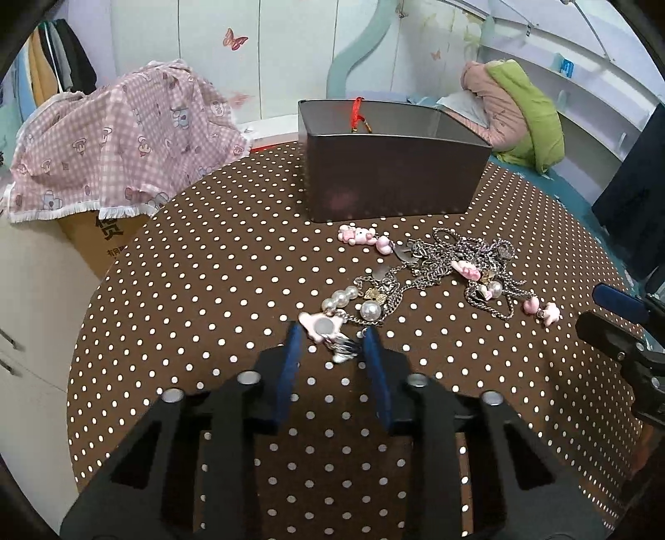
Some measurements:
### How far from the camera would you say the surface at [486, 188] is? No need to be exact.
9 inches

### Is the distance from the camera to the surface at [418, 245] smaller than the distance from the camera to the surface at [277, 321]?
no

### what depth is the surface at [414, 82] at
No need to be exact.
49 inches

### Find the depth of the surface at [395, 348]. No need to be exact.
5 inches

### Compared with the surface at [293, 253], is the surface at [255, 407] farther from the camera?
no

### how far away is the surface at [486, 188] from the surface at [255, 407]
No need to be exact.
11 inches

